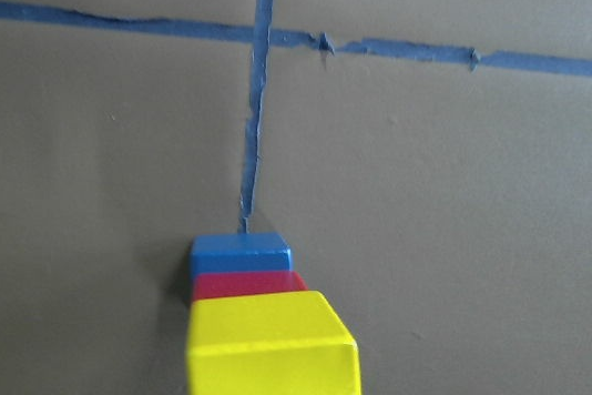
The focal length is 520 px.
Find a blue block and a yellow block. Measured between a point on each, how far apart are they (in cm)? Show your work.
Blue block: at (235, 252), depth: about 25.0 cm
Yellow block: at (275, 352), depth: about 15.9 cm
Difference across the image: about 1.8 cm
Depth difference = 25.0 - 15.9 = 9.1 cm
Straight-line distance = sqrt(difference across the image^2 + depth difference^2) = sqrt(1.8^2 + 9.1^2) = 9.3 cm
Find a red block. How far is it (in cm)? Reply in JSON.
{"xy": [226, 284], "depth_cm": 22.4}
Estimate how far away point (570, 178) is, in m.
0.31
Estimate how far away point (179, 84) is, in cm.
29.9
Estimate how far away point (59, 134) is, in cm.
29.5
